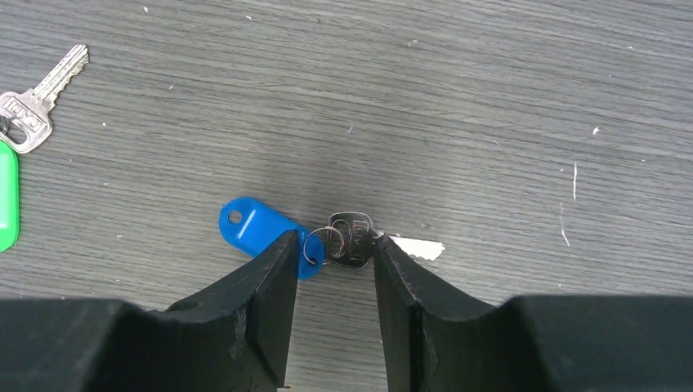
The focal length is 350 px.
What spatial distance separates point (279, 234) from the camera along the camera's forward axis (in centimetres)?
14.8

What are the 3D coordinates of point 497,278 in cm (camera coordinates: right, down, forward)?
(7.0, 3.6, 16.0)

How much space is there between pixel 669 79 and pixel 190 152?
22.2 cm

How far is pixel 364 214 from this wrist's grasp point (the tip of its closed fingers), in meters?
0.019

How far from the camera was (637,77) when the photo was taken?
0.162 metres

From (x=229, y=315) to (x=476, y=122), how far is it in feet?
0.448

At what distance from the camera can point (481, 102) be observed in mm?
159

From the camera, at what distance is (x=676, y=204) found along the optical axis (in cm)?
16.4

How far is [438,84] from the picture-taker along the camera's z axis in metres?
0.158

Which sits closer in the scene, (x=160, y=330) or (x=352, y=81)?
(x=160, y=330)

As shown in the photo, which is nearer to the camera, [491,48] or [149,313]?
[149,313]

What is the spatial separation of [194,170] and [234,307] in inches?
3.84

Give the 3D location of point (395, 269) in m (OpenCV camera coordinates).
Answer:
(0.016, 0.020, 0.102)

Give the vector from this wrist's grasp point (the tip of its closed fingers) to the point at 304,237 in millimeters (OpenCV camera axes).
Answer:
(-13, -2, 2)

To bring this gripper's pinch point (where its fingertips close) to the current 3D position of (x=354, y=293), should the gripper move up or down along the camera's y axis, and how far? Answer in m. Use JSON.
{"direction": "down", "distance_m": 0.023}

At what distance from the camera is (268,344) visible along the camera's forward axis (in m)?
0.090

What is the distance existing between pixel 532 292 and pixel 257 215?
0.422ft

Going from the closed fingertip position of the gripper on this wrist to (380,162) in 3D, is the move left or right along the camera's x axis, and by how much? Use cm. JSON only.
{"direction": "right", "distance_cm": 2.0}

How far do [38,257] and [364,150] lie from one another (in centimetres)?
14.8

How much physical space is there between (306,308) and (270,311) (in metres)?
0.068

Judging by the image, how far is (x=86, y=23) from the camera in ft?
0.494

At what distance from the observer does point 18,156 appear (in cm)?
14.9

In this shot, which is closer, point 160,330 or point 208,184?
point 160,330

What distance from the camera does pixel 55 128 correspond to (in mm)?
150

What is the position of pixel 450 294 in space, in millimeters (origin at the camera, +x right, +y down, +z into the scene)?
(26, 22, 84)
